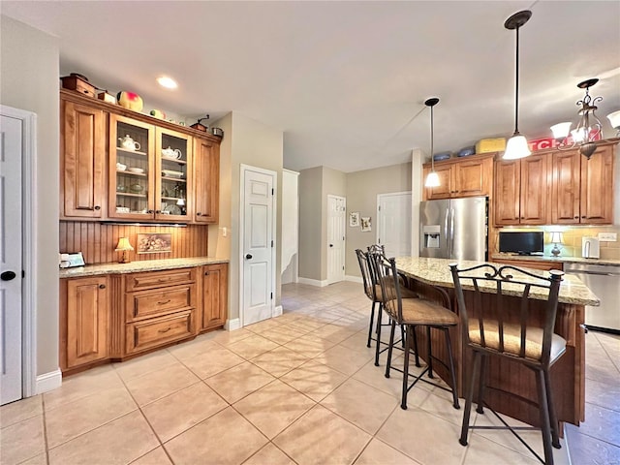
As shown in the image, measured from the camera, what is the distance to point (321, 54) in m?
2.10

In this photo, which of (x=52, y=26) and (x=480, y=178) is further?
(x=480, y=178)

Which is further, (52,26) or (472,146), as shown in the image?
(472,146)

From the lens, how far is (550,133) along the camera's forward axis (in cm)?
363

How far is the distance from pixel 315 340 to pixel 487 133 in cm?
382

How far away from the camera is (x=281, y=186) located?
146 inches

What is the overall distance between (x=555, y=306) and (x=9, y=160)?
3420 millimetres

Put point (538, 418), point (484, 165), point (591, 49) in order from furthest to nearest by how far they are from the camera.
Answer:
point (484, 165) → point (591, 49) → point (538, 418)

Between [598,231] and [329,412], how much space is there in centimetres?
431

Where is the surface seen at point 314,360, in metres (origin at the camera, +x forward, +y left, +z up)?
(2.41, -0.04, -1.22)

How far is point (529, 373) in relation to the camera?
161 centimetres

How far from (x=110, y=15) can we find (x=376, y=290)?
9.63 feet

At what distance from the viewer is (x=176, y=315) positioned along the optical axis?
2.71m

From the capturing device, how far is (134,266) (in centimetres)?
247

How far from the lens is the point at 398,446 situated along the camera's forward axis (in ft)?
4.79

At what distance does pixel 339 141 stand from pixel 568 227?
356 centimetres

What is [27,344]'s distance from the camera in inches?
72.9

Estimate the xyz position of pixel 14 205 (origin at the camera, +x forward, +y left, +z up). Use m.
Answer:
(1.80, 2.09, 0.19)

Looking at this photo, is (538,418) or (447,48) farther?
(447,48)

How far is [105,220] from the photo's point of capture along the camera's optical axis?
2.46 m

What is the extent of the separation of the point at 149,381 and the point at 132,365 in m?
0.39

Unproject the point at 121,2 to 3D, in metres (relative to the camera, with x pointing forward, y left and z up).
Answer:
(1.63, 1.21, 1.47)

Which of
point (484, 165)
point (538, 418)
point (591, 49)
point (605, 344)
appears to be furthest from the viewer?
point (484, 165)
